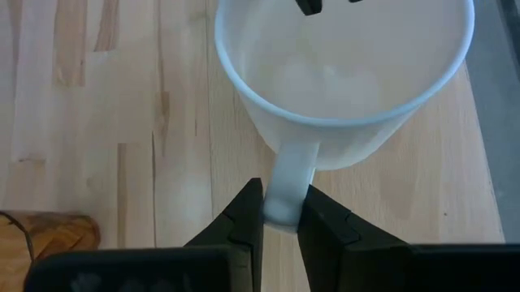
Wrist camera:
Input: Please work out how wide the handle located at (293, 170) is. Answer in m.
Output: 0.013 meters
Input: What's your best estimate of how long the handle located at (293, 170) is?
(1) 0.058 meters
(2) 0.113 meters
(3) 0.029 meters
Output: 3
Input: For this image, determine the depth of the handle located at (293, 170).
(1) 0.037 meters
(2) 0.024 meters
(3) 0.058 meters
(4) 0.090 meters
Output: 4
